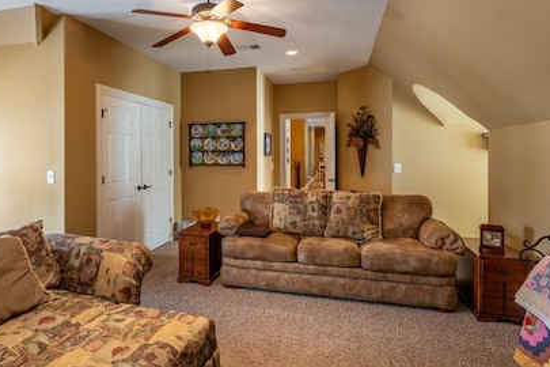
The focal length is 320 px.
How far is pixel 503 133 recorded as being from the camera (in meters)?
3.16

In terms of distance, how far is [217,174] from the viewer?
511cm

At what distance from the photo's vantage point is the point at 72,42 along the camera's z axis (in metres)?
3.06

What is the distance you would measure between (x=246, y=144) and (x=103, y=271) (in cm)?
318

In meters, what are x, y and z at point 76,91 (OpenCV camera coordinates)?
(-1.95, -0.93, 3.13)

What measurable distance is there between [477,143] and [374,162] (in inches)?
58.8

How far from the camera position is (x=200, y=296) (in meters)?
3.06

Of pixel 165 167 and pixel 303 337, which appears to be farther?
pixel 165 167

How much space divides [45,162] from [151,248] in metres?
1.82

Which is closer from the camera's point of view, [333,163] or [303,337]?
[303,337]

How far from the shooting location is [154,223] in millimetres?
4563

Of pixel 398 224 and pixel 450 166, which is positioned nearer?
pixel 398 224

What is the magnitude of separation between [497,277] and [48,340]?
2.95m

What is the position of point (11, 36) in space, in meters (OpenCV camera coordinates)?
(-2.55, -1.45, 3.05)

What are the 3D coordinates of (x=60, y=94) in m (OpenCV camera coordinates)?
(-2.02, -0.86, 3.00)

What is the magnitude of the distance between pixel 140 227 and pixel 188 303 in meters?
1.71

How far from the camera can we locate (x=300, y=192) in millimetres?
3480

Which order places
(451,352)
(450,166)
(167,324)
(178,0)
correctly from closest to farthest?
(167,324)
(451,352)
(178,0)
(450,166)

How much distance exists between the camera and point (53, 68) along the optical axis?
3.01m

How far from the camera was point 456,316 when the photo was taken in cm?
263

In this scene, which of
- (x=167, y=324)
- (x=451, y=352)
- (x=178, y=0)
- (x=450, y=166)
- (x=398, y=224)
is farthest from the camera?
(x=450, y=166)

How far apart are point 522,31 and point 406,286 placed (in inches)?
81.2

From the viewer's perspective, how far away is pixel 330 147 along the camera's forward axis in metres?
5.37
